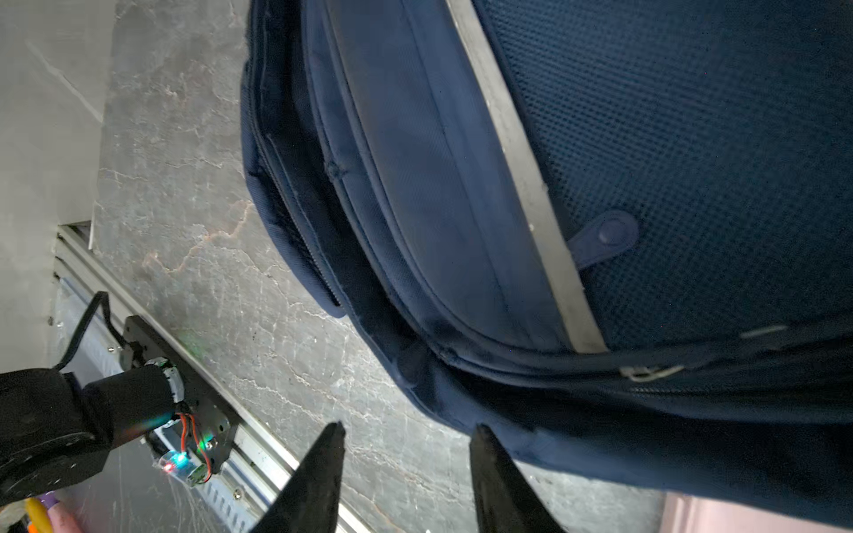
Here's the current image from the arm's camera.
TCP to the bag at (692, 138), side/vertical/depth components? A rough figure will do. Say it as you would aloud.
right: seven centimetres; up: eight centimetres; forward: two centimetres
